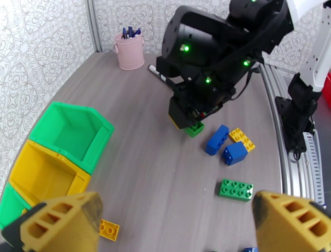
What's the depth of the spot at pixel (83, 20) in this frame (centimetres)? Just the number. 56.1
Compute the depth of the spot at pixel (238, 198) in camera coordinates. Report lengths in centimetres. Just the number. 28.1
what is the distance from camera to the spot at pixel (157, 21) minus the distance to the spot at pixel (45, 145)
Report lengths in centimetres. Just the number. 32.4
Estimate, in the real 3D scene, the distance from the spot at pixel (45, 145) to the spot at pixel (157, 21). Report lengths in centimetres. Just the number. 58.0
Checking: how far is the spot at pixel (97, 106) from my camera right now (centimetres)? Just the number. 44.8
